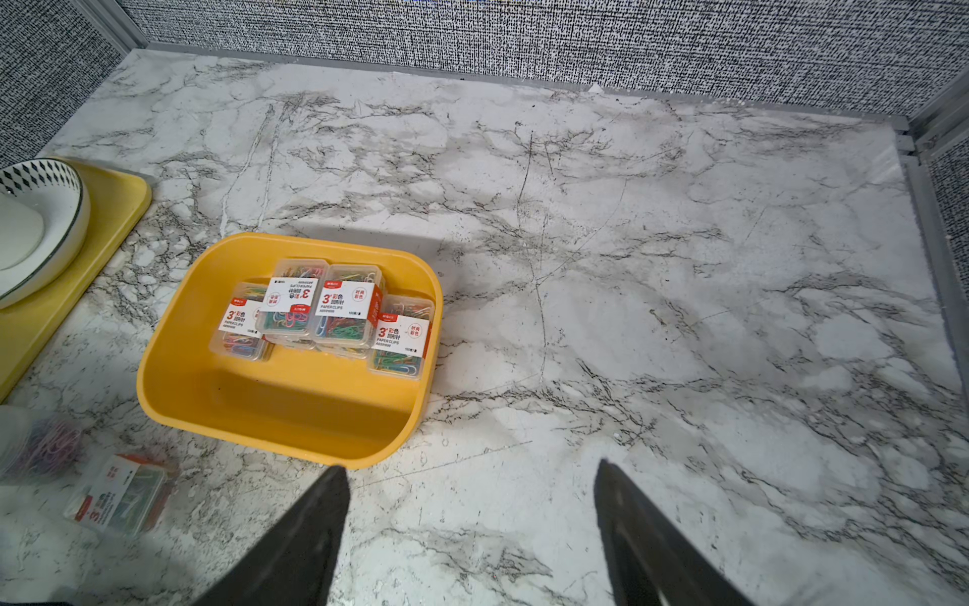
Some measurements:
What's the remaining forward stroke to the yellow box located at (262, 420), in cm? 16.9 cm
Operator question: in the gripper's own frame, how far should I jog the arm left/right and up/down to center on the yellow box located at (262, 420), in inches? left: 7.8 in, then down: 6.0 in
